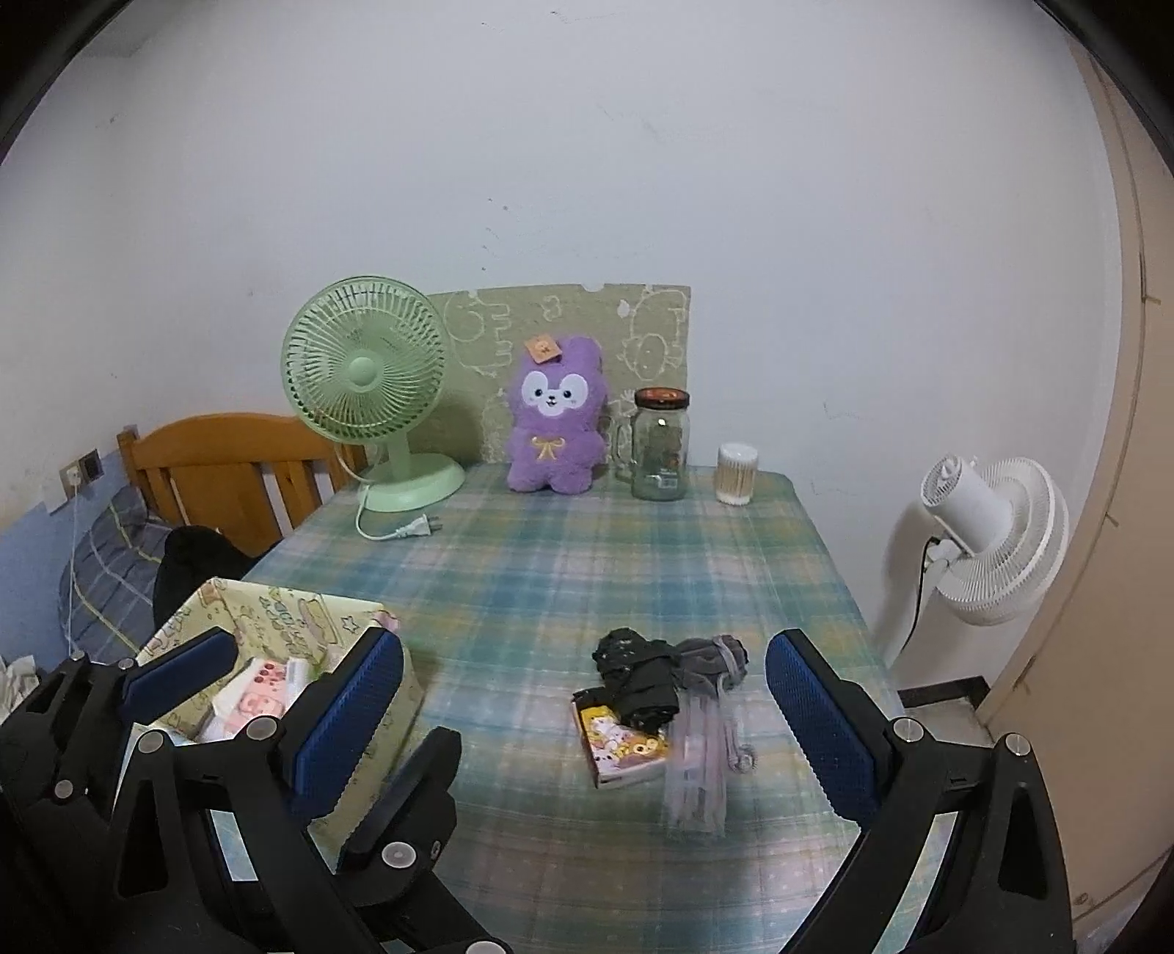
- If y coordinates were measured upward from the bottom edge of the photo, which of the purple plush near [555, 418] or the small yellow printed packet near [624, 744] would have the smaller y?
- The small yellow printed packet
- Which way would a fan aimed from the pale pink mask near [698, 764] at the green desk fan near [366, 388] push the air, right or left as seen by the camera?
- Left
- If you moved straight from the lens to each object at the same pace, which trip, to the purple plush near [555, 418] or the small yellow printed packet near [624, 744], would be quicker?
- The small yellow printed packet
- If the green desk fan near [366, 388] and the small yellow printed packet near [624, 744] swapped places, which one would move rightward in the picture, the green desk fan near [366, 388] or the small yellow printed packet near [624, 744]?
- The green desk fan
